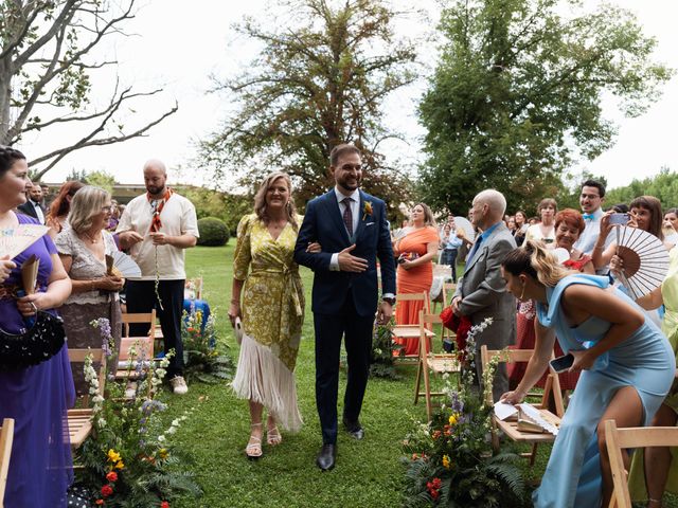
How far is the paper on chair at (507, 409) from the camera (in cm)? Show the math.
Edges: (493, 411), (518, 411)
Actual span: about 16.5 cm
Span in the image = 518 - 493 = 25 px
Focal length: about 560 px
Depth = focal length * actual span / span in the image = 560 * 16.5 / 25 = 369.6 cm
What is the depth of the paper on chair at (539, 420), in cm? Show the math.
Edges: (517, 405), (558, 431)
Actual span: about 31.4 cm
Span in the image = sqrt((558 - 517)^2 + (431 - 405)^2) = 49 px
Depth = focal length * actual span / span in the image = 560 * 31.4 / 49 = 358.9 cm
